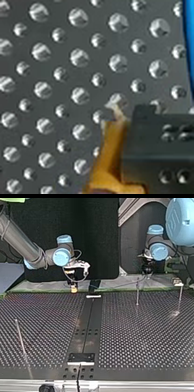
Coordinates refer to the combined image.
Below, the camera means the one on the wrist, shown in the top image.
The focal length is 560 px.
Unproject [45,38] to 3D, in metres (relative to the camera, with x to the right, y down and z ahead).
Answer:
(-0.024, -0.028, 0.278)

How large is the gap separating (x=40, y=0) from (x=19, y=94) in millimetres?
52

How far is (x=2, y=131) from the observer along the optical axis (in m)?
0.311

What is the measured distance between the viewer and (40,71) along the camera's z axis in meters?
0.286

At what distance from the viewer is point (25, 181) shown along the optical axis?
1.046 ft

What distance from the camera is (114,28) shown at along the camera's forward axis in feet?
0.857

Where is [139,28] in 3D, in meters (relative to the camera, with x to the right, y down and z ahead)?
(0.019, -0.031, 0.255)

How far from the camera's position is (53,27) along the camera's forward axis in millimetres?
273

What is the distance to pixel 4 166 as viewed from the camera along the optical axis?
12.61 inches

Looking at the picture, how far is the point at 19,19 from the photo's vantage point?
0.279 metres

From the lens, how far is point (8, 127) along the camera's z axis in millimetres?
309

